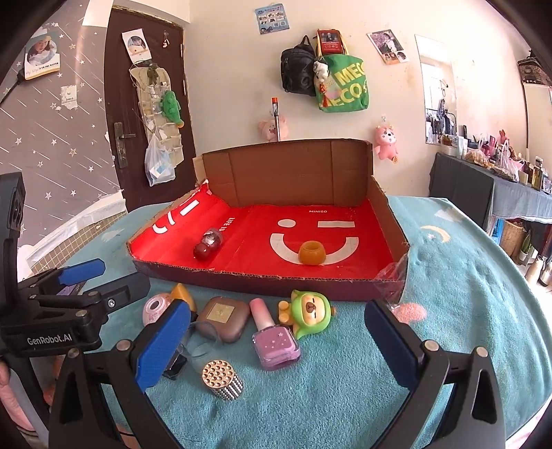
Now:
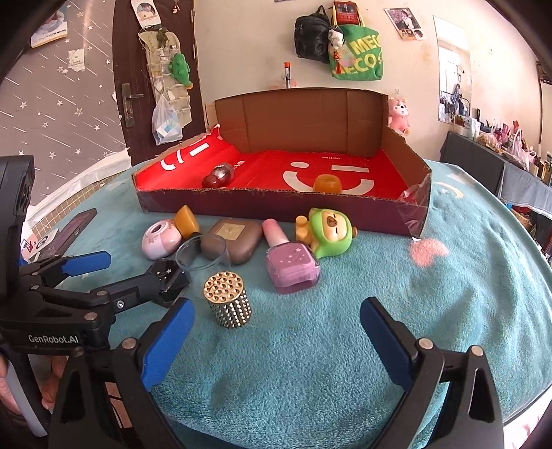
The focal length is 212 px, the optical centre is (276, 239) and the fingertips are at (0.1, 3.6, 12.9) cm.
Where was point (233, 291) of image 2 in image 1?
[226, 378]
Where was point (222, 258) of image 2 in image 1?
[215, 341]
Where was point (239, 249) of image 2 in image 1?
[229, 331]
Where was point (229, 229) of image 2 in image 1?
[220, 310]
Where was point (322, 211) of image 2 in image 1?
[302, 296]
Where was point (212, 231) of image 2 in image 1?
[205, 312]
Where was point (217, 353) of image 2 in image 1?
[217, 419]
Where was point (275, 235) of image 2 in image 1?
[261, 317]
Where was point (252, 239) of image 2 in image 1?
[241, 320]
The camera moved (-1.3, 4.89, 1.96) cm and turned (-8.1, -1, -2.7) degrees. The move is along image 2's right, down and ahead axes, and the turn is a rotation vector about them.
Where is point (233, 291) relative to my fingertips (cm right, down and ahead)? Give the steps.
Same point in image 1: (226, 378)
Lens distortion: too large to triangulate
Estimated depth ≈ 12.0 cm
Right of the camera = (x - centre x) × depth / focal length = (233 - 276) × 12.0 / 212 = -2.4 cm
Down from the camera = (y - centre y) × depth / focal length = (291 - 239) × 12.0 / 212 = 2.9 cm
From the fingertips = (right, down, depth) - fingertips = (-2.4, 2.9, 12.0) - (0.1, 3.6, 12.9) = (-2.5, -0.7, -0.9) cm
Between the fingers? maybe
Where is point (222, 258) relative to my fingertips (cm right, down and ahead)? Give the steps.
Same point in image 1: (215, 341)
Lens distortion: too large to triangulate
Estimated depth ≈ 15.7 cm
Right of the camera = (x - centre x) × depth / focal length = (222 - 276) × 15.7 / 212 = -4.0 cm
Down from the camera = (y - centre y) × depth / focal length = (258 - 239) × 15.7 / 212 = 1.4 cm
From the fingertips = (right, down, depth) - fingertips = (-4.0, 1.4, 15.7) - (0.1, 3.6, 12.9) = (-4.1, -2.2, 2.8) cm
Between the fingers? no
